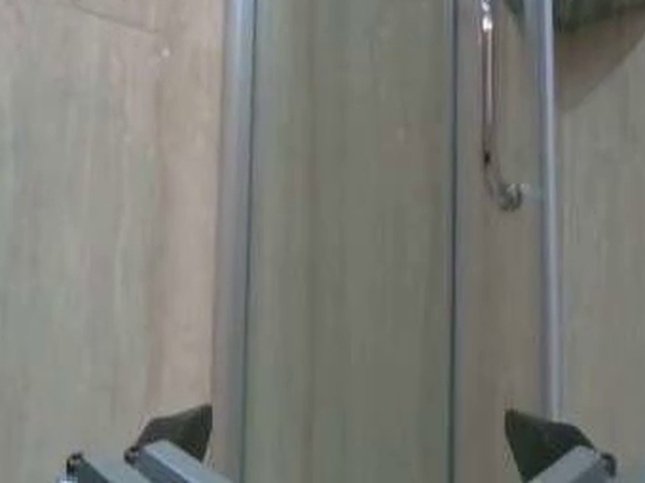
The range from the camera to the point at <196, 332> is 77 centimetres.
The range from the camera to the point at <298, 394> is 74 centimetres.
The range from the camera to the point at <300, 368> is 74 centimetres.
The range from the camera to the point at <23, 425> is 66 centimetres.
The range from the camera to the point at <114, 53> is 72 centimetres.
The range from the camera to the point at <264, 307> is 77 centimetres.
